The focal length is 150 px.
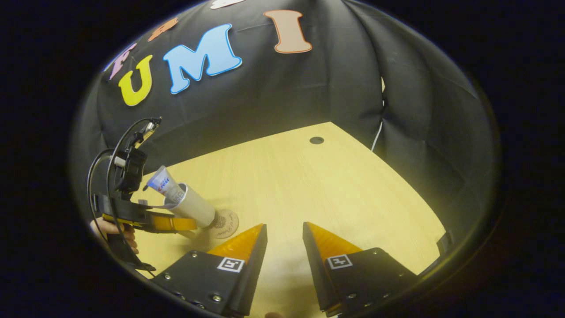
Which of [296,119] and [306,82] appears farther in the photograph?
[296,119]

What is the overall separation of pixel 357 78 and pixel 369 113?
180 millimetres

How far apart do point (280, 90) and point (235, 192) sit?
450 mm

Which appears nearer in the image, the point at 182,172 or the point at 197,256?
the point at 197,256

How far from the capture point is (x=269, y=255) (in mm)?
215

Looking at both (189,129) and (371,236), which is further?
(189,129)

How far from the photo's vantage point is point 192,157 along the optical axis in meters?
0.609

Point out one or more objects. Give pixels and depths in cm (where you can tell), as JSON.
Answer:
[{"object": "cup", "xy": [194, 206], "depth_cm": 22.1}, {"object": "coaster", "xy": [225, 224], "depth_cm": 28.3}, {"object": "toothpaste tube", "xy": [161, 183]}]

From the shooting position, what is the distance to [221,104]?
48.7 cm

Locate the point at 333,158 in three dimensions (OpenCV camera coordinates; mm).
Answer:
(157, -17, 418)

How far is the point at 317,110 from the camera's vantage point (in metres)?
0.567

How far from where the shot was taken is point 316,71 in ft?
1.472

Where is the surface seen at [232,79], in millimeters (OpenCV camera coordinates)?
(-193, -363, 429)

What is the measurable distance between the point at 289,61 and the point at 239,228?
0.631 metres

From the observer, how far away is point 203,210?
24.3cm

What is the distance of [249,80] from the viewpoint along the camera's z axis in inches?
17.43

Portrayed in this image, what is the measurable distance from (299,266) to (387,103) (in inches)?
26.89

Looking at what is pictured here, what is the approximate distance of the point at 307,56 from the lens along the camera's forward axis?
0.400 meters
